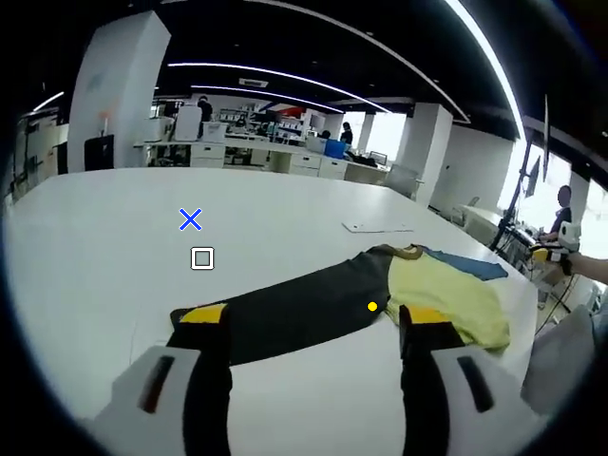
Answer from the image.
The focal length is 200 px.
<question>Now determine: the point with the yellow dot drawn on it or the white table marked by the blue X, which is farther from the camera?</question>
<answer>the white table marked by the blue X</answer>
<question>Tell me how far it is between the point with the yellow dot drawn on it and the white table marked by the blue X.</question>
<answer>1.3 feet</answer>
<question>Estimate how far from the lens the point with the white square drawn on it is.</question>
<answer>1.0 feet</answer>
